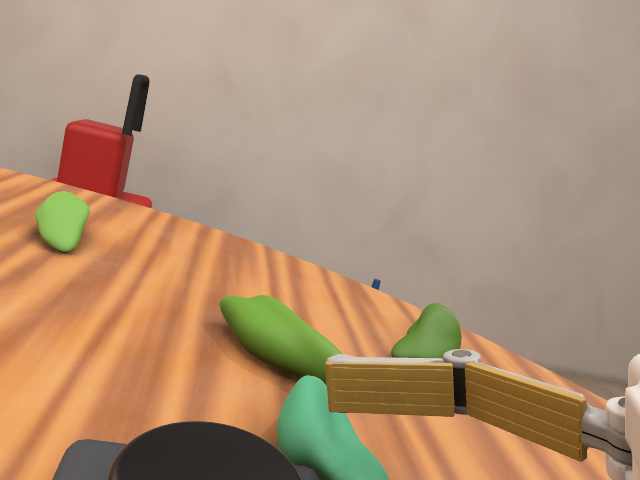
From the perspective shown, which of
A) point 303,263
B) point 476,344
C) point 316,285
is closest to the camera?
point 476,344

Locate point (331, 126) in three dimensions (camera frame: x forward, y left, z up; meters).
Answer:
(2.354, -0.049, 0.487)

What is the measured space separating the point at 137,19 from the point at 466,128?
1.445 m

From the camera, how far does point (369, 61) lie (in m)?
2.310

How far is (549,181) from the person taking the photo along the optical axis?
2587 millimetres

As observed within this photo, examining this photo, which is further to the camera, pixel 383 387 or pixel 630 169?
pixel 630 169

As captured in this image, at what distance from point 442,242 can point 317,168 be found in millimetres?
695

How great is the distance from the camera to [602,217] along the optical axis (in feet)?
8.800

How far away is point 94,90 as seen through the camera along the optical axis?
216.7cm

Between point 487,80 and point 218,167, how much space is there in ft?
4.047

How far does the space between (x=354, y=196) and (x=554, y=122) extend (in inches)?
38.74

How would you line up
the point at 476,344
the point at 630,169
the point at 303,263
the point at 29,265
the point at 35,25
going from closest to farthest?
the point at 29,265, the point at 476,344, the point at 303,263, the point at 35,25, the point at 630,169

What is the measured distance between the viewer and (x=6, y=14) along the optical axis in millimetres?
2051

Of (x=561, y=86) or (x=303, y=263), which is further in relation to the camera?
(x=561, y=86)

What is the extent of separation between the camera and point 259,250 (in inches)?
29.75

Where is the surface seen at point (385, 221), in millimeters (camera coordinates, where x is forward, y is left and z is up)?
(2505, -299, 84)

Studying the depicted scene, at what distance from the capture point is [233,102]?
89.12 inches

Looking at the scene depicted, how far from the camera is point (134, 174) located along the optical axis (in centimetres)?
227.4

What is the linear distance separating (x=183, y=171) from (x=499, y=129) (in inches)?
55.53

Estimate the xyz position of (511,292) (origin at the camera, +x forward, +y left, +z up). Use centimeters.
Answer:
(270.8, -94.4, -25.9)

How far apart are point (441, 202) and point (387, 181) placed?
0.919 ft

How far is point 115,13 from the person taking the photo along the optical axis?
210.9cm

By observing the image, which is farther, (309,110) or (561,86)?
(561,86)
